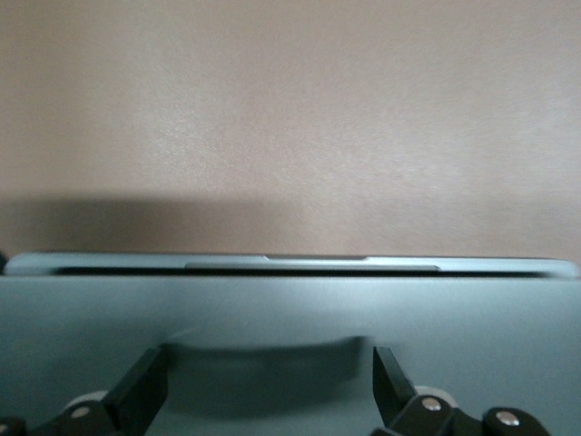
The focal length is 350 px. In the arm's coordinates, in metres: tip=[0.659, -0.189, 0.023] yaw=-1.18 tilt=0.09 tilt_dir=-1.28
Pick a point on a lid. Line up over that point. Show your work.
Lid: at (290, 318)
Spot straight below the gripper: (271, 354)
Gap right in the picture ≈ 0.010 m
Gap up in the picture ≈ 0.016 m
Picture right, in the arm's axes = (cos(yaw), sin(yaw)) = (cos(-1.18), sin(-1.18)) = (0.381, -0.925)
Picture up, in the arm's axes = (-sin(yaw), cos(yaw)) = (0.925, 0.381)
Move = gap right × picture right + gap up × picture up = 0.010 × (0.381, -0.925) + 0.016 × (0.925, 0.381) = (0.019, -0.003) m
New position = tip + move = (0.659, -0.189) + (0.019, -0.003) = (0.678, -0.192) m
Distance to move = √(0.019² + (-0.003)²) = 0.019 m
Lined up before moving (within 0.02 m)? 0.019 < 0.02, so yes
